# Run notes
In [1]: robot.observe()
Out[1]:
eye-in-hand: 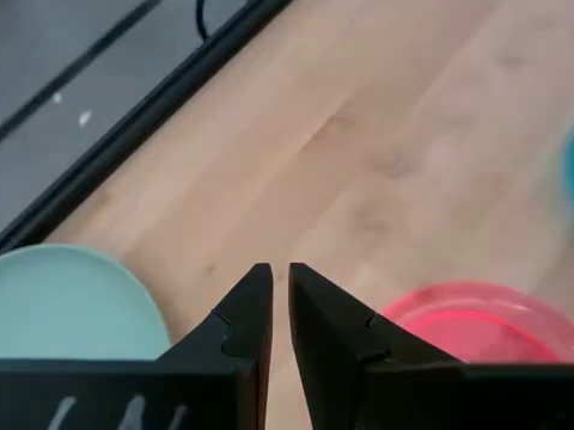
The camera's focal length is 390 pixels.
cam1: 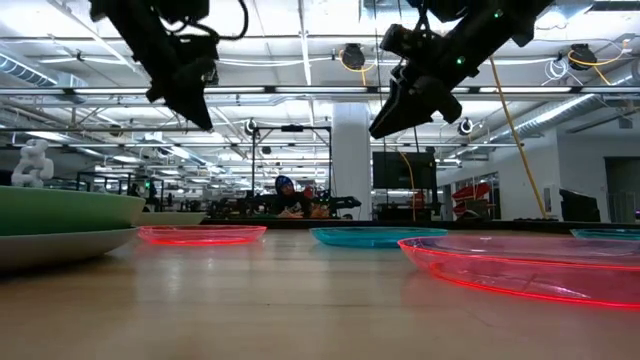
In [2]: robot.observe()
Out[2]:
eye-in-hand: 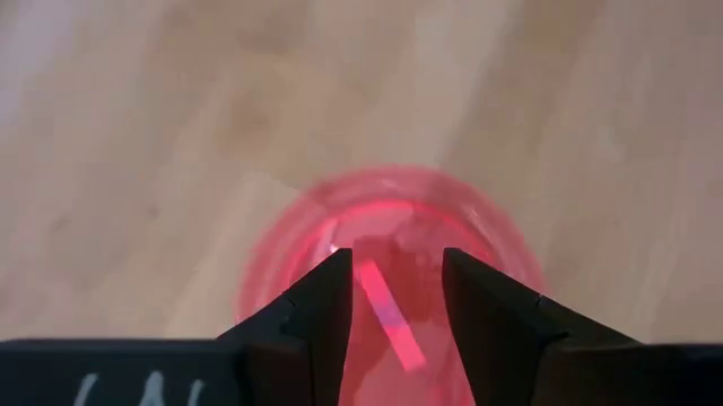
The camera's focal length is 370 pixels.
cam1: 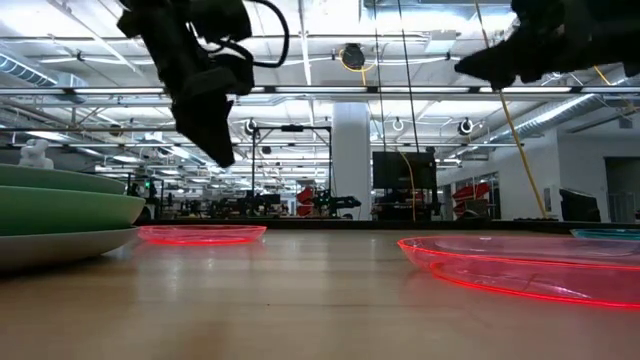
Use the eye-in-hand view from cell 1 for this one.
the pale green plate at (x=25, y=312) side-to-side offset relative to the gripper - 17 cm left
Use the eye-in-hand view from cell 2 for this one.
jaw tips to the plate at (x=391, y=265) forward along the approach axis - 8 cm
